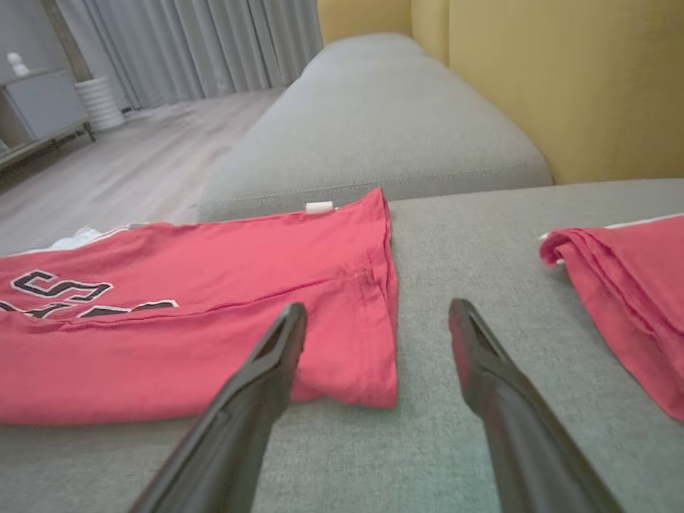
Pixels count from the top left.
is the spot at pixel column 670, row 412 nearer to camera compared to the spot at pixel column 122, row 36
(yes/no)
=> yes
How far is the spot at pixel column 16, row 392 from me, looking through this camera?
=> 7.4 inches
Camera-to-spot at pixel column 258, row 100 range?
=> 119.8 inches
